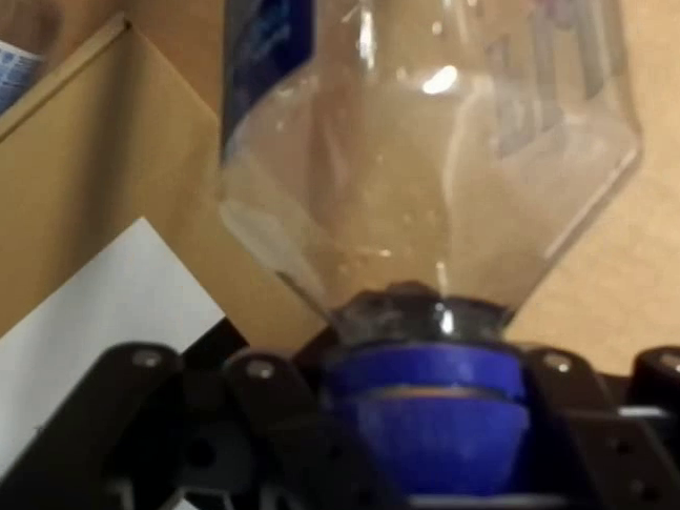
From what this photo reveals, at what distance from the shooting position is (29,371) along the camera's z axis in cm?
21.1

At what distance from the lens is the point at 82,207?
8.40 inches

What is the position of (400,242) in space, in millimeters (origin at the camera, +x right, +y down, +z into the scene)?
(10, -2, 135)

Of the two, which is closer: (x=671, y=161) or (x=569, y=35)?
(x=569, y=35)

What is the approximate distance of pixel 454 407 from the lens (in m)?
0.12

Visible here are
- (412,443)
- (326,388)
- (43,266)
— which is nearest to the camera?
(412,443)

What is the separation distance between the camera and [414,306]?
0.443 feet

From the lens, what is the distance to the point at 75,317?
212 mm

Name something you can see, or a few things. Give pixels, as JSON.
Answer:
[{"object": "clear water bottle", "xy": [428, 156]}]

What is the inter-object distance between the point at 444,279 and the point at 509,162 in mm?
23

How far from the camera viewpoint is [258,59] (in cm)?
13.7

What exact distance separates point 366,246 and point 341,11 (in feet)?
0.13

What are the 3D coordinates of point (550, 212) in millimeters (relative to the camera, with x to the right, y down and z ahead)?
(37, -7, 142)

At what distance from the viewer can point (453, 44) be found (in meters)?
0.13

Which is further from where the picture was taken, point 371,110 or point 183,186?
point 183,186

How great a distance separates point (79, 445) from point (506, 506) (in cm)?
5.6

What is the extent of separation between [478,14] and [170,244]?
113 millimetres

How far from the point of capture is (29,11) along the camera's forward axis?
23.4 cm
